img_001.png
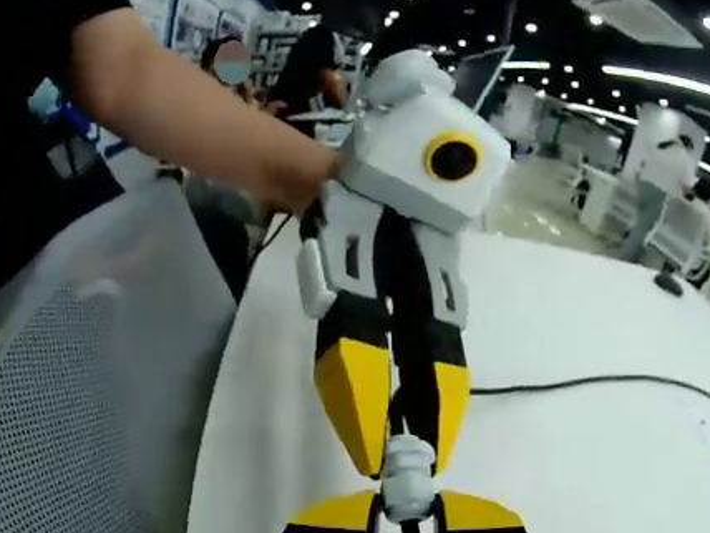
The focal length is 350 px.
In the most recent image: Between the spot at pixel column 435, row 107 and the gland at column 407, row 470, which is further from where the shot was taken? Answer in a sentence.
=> The farther one is the spot at pixel column 435, row 107.
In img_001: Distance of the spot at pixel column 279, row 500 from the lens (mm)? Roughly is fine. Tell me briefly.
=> It's about 199 mm away.
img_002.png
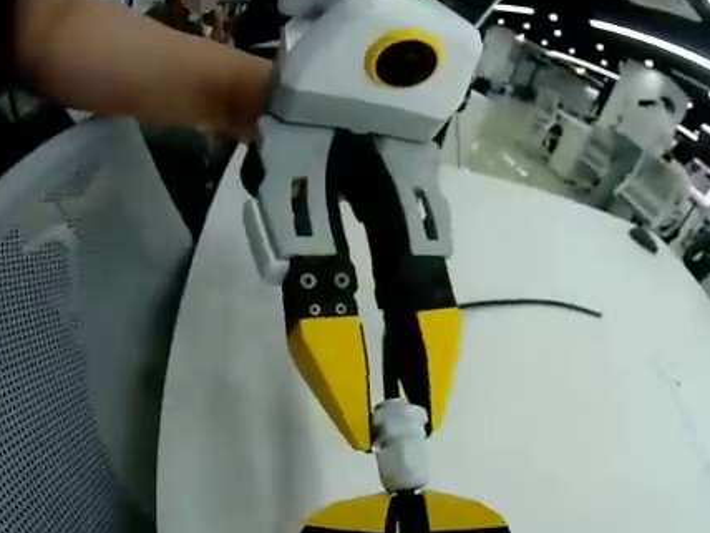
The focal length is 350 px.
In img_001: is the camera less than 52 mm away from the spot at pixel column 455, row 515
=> no
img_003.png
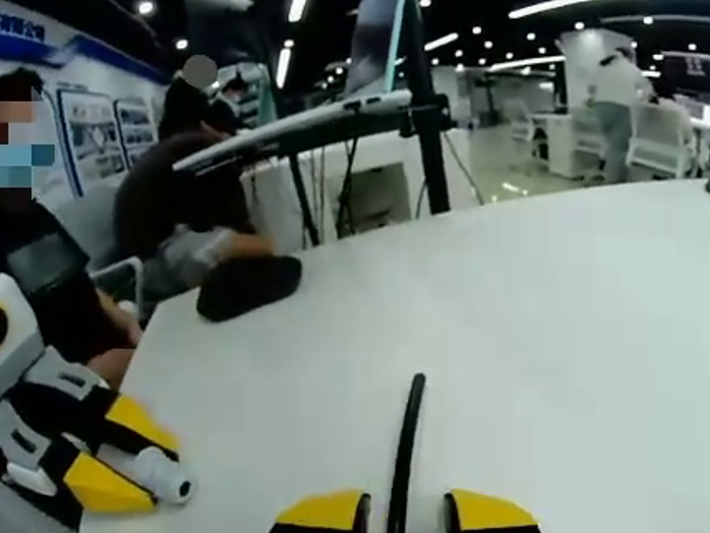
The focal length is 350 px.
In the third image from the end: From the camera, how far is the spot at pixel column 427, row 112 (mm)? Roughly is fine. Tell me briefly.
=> About 146 mm.
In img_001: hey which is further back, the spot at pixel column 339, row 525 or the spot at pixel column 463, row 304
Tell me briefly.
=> It's the spot at pixel column 463, row 304.
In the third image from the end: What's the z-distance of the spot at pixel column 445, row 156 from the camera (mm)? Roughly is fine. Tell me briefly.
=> Estimated at 157 mm.
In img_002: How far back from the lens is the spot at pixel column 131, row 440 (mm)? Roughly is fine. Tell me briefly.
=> Maybe 182 mm.
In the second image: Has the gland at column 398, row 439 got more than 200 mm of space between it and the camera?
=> no
